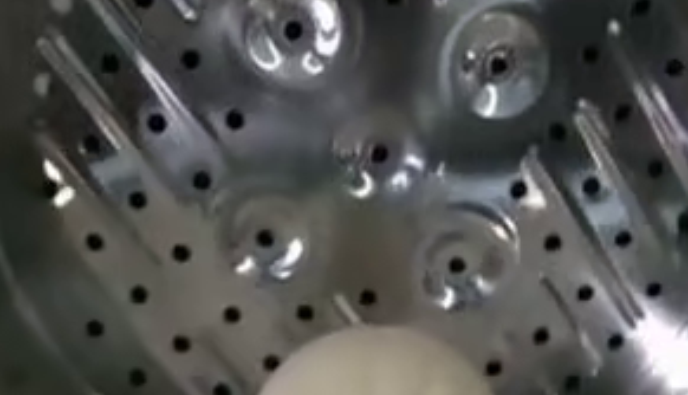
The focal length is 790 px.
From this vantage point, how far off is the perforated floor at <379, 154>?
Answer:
0.29 m
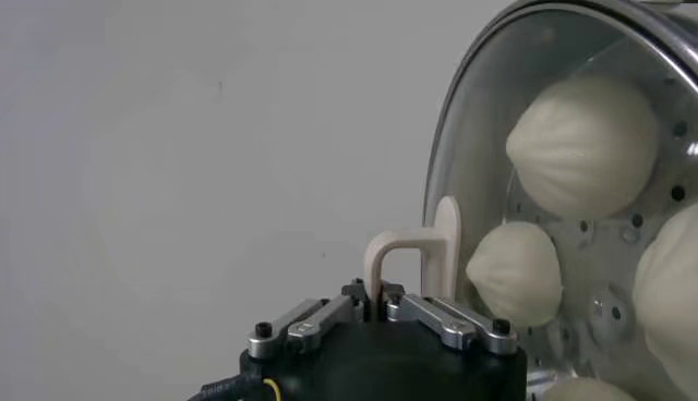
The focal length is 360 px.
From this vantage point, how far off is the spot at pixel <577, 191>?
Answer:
0.19 m
